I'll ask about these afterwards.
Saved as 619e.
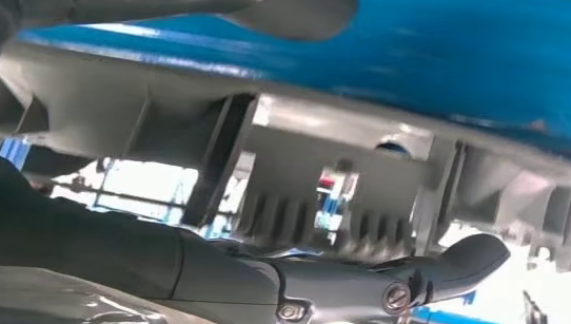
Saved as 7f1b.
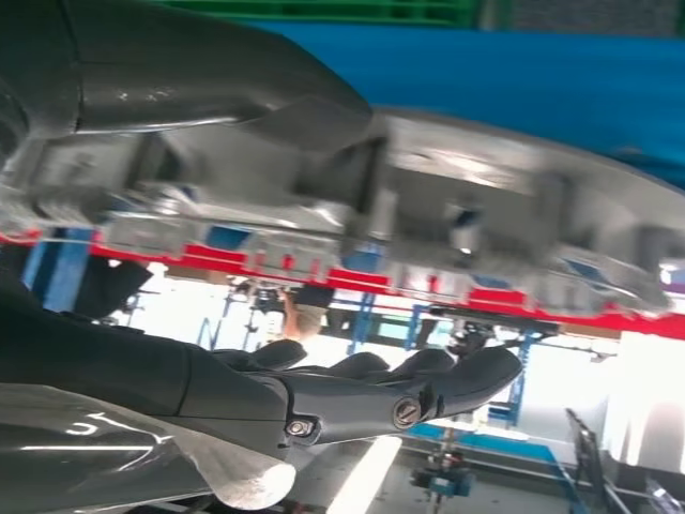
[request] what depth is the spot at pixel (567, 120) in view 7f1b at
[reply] 159 millimeters
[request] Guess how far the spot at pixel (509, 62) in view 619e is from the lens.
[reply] 133 millimeters
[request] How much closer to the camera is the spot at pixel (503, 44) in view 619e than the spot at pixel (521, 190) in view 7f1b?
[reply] 21 millimeters
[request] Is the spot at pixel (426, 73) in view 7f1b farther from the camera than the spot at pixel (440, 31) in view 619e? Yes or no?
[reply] yes
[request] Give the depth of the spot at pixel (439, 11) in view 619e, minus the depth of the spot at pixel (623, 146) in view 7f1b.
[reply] -25 millimeters
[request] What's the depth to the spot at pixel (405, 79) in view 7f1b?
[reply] 166 millimeters
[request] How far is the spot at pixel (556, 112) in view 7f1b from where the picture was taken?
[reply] 159 millimeters
